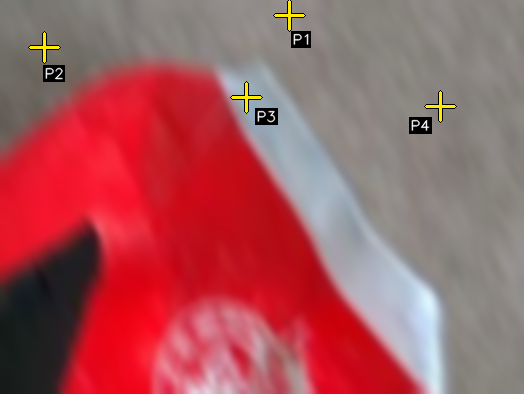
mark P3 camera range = 7 inches
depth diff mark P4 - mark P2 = 2 inches
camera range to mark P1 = 10 inches
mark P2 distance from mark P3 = 4 inches
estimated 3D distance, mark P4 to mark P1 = 3 inches
